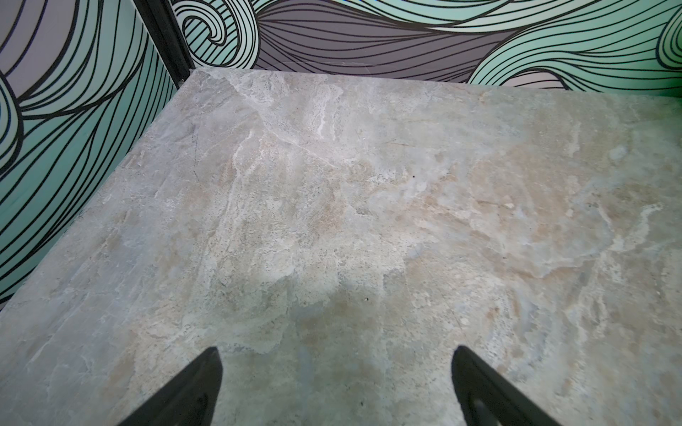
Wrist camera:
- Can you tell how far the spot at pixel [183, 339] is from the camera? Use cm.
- 15.9 centimetres from the camera.
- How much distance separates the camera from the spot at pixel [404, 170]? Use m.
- That's 0.251 metres.
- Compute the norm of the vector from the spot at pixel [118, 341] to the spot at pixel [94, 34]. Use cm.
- roughly 31.6 centimetres
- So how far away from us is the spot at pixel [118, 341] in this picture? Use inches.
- The camera is 6.2 inches from the spot at pixel [118, 341].
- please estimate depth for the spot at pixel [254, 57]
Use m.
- Roughly 0.376 metres.
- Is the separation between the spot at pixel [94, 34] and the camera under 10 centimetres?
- Nope.
